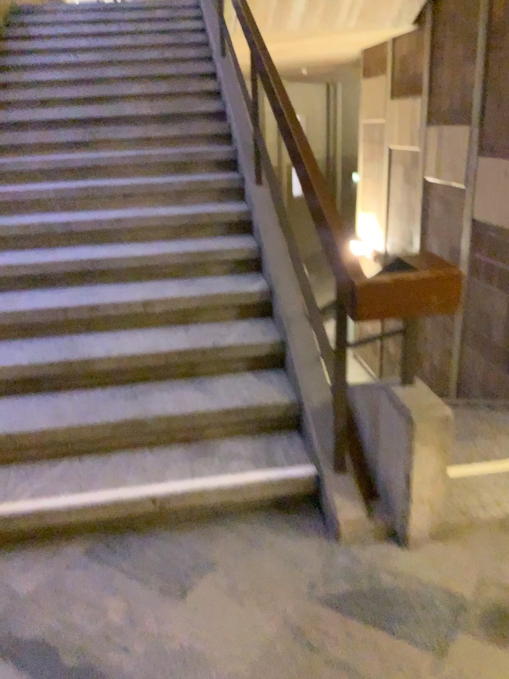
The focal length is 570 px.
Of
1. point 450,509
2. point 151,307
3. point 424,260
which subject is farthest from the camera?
point 151,307

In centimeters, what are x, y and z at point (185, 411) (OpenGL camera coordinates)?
(-28, -33, -235)

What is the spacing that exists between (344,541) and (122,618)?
2.51ft

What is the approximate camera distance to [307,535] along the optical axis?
2027 mm

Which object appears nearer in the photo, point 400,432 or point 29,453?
point 400,432

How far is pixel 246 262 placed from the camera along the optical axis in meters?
3.13

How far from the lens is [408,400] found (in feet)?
6.05

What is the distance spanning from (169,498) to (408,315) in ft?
3.62

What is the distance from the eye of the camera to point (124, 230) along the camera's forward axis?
129 inches

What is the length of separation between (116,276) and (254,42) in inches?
52.8

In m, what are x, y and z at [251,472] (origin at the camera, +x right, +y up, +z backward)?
(-0.01, -0.54, -2.18)

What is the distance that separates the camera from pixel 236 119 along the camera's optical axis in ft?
13.0

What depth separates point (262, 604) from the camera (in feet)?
5.67

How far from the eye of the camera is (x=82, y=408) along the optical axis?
2.39 m

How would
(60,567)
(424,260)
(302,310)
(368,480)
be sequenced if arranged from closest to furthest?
(424,260), (60,567), (368,480), (302,310)

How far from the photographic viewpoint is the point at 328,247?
1808 mm

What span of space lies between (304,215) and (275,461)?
100 centimetres

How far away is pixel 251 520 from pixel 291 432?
1.32ft

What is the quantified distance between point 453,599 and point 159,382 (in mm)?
1408

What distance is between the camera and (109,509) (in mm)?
2049

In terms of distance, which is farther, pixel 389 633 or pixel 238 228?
pixel 238 228

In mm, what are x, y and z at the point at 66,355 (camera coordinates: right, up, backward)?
(-830, -104, -2521)

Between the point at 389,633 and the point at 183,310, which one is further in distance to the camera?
the point at 183,310
